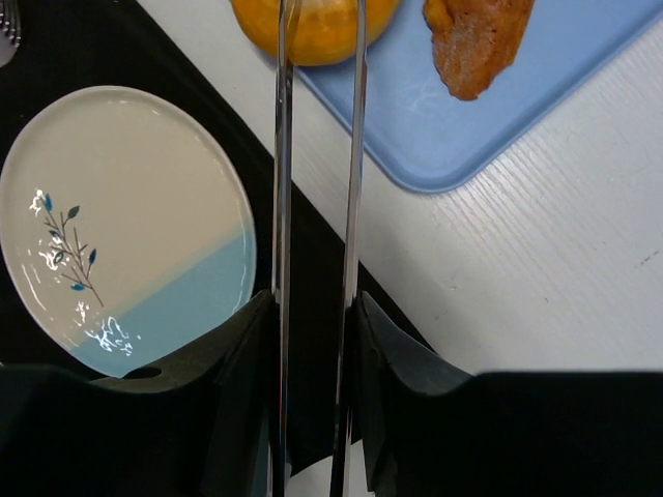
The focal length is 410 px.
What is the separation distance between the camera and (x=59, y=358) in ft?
1.080

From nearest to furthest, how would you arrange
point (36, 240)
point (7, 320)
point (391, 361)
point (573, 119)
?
point (391, 361) < point (573, 119) < point (36, 240) < point (7, 320)

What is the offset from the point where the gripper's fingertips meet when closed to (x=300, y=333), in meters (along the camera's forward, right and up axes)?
(0.128, -0.015, -0.037)

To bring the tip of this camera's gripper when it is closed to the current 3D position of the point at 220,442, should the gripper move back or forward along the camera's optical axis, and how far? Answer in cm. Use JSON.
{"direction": "back", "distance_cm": 7.4}

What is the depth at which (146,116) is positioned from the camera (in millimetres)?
269

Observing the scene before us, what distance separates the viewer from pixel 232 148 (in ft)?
0.865

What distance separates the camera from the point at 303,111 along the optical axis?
264 mm

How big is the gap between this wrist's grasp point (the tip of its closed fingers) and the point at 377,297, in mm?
121

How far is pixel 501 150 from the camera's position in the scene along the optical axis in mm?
237

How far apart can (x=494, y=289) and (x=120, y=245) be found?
26.1 cm

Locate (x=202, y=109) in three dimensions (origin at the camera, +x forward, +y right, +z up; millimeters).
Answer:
(265, -85, 96)

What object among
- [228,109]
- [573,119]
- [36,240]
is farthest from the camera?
[36,240]

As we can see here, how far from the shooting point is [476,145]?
9.62 inches

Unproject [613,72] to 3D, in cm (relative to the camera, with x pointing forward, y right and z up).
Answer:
(22.6, 15.9, 10.3)

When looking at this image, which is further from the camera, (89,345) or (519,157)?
(89,345)

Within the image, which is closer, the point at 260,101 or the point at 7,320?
the point at 260,101

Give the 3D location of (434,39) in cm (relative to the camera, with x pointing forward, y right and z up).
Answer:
(23.6, 6.0, 12.6)

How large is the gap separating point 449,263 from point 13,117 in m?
0.331

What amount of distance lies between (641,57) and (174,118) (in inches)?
10.97

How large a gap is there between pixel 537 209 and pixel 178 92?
0.792ft

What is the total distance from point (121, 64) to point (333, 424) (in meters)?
0.287

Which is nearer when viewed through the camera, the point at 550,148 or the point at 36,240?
the point at 550,148

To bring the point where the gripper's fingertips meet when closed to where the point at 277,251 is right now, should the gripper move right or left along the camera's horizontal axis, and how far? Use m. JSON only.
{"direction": "left", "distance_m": 0.030}

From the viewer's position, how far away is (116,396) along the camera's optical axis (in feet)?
0.139

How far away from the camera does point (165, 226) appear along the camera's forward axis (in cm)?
28.2

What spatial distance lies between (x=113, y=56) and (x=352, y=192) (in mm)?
187

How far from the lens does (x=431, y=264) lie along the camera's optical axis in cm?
26.4
